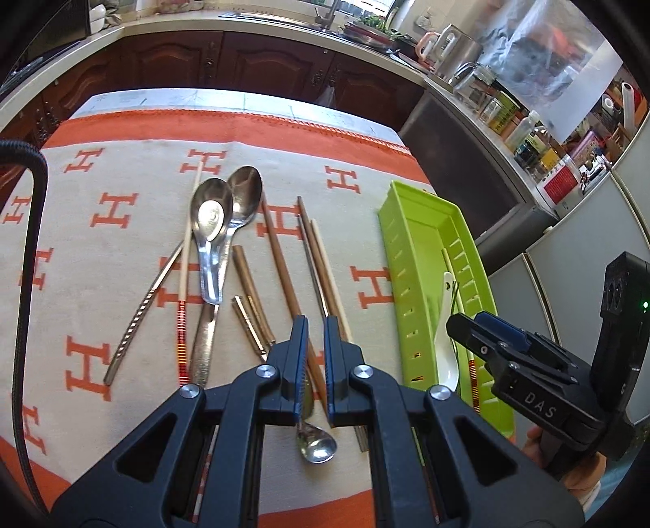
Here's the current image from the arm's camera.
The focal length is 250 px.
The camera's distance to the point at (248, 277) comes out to 19.4 cm.
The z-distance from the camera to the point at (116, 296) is 14.7 cm.
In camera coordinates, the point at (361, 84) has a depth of 73.6 cm.
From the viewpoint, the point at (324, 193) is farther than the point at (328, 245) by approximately 3.8 cm.
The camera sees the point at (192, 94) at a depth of 32.9 cm.
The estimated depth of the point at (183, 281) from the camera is 17.1 cm.
